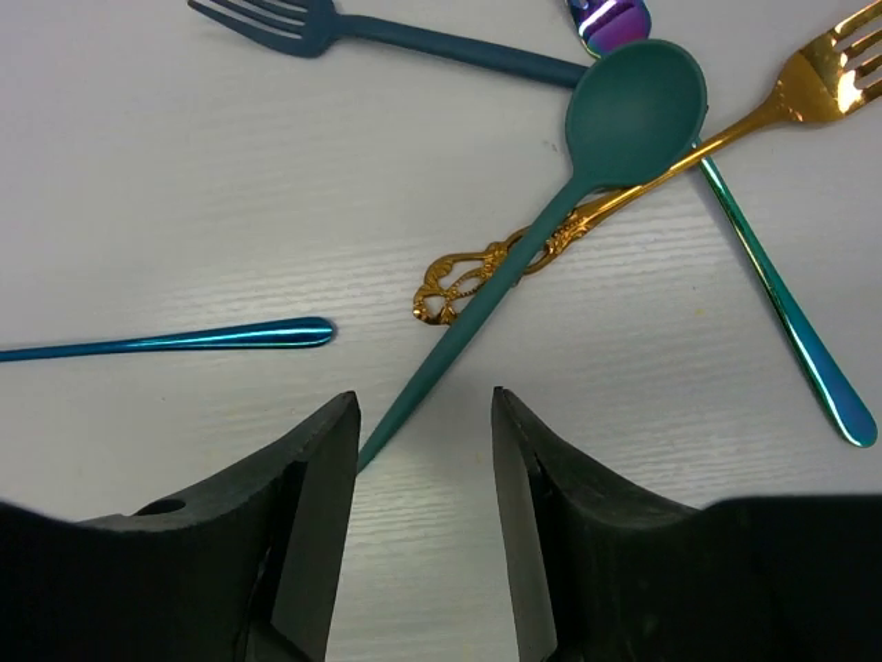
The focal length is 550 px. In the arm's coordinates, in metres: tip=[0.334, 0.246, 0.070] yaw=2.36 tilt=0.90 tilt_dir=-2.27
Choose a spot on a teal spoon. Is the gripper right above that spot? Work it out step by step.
Teal spoon: pixel (636, 116)
Spot straight below the gripper: (444, 391)
Error right in the picture ≈ 0.068 m
Error up in the picture ≈ 0.093 m
Picture right, in the arm's axes = (cos(yaw), sin(yaw)) = (cos(2.36), sin(2.36)) = (-0.710, 0.704)
Picture up, in the arm's axes = (-sin(yaw), cos(yaw)) = (-0.704, -0.710)
Move = error right * picture right + error up * picture up = 0.068 * (-0.710, 0.704) + 0.093 * (-0.704, -0.710) = (-0.114, -0.018) m
New position = tip + move = (0.334, 0.246) + (-0.114, -0.018) = (0.220, 0.228) m
Distance to move = sqrt((-0.114)^2 + (-0.018)^2) = 0.115 m
Lined up (within 0.02 m)? 0.115 >= 0.02, so no
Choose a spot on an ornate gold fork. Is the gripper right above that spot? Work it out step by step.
Ornate gold fork: pixel (819, 90)
Spot straight below the gripper: (444, 391)
Error right in the picture ≈ 0.127 m
Error up in the picture ≈ 0.099 m
Picture right, in the arm's axes = (cos(yaw), sin(yaw)) = (cos(2.36), sin(2.36)) = (-0.710, 0.704)
Picture up, in the arm's axes = (-sin(yaw), cos(yaw)) = (-0.704, -0.710)
Move = error right * picture right + error up * picture up = 0.127 * (-0.710, 0.704) + 0.099 * (-0.704, -0.710) = (-0.160, 0.019) m
New position = tip + move = (0.334, 0.246) + (-0.160, 0.019) = (0.174, 0.265) m
Distance to move = sqrt((-0.160)^2 + 0.019^2) = 0.161 m
Lined up (within 0.02 m)? 0.161 >= 0.02, so no
